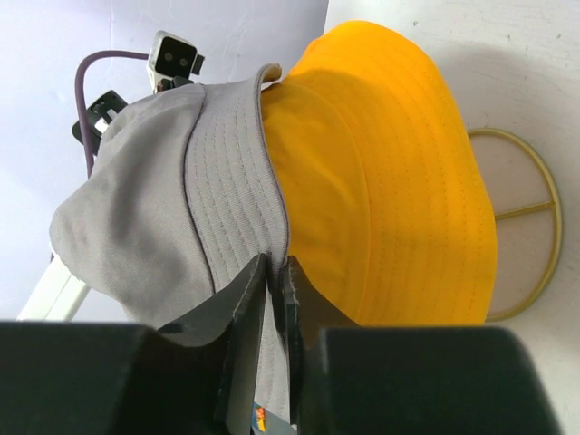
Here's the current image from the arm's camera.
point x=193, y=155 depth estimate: 6.2 in.
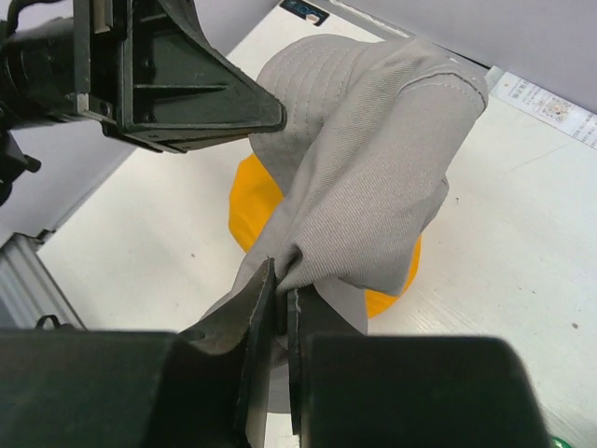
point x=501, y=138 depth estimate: 20.8 in.
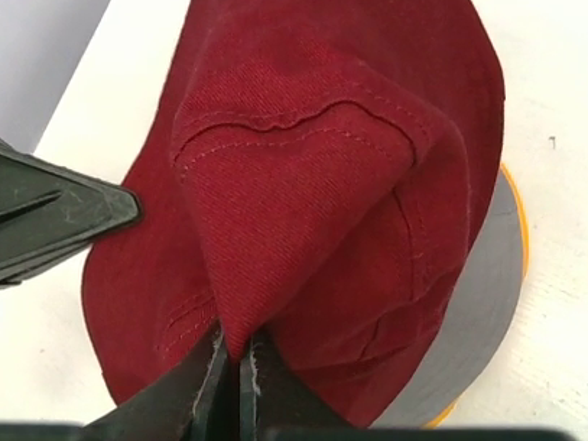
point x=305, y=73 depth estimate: 5.8 in.
